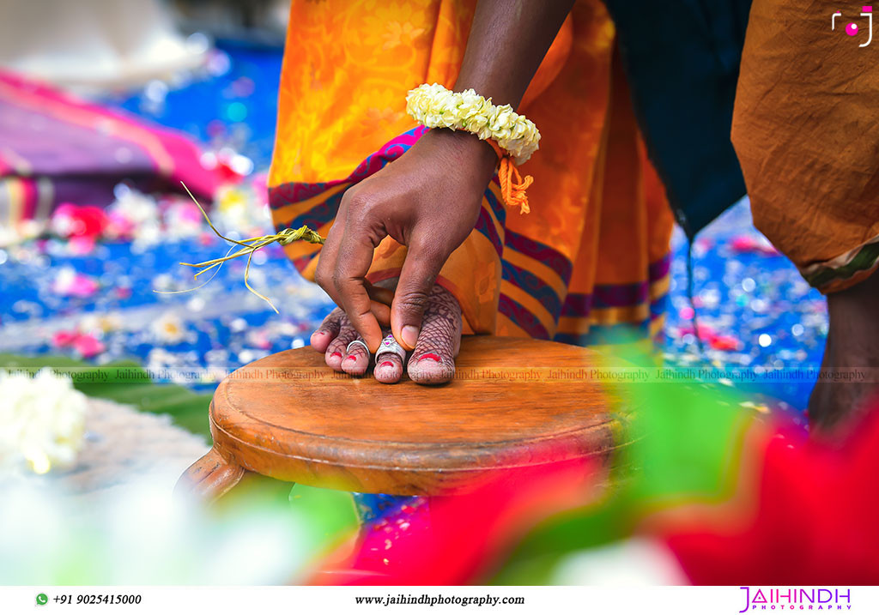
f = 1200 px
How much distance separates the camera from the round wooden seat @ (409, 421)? 72.1 centimetres
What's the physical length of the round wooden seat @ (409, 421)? 27.0 centimetres
